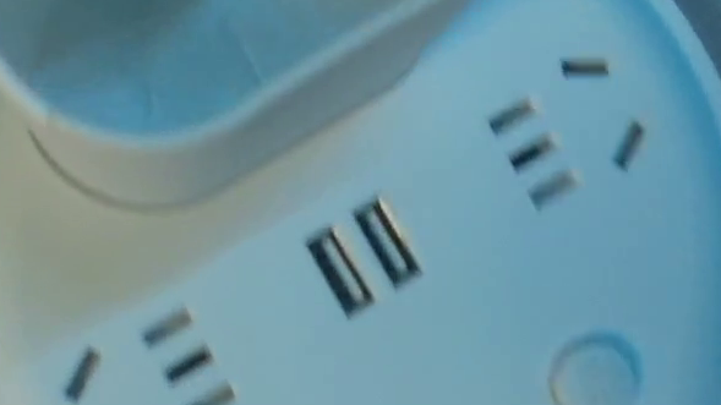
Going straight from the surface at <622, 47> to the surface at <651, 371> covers 2.1in.
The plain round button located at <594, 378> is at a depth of 6.8in.
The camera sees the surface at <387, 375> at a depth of 6.5in.
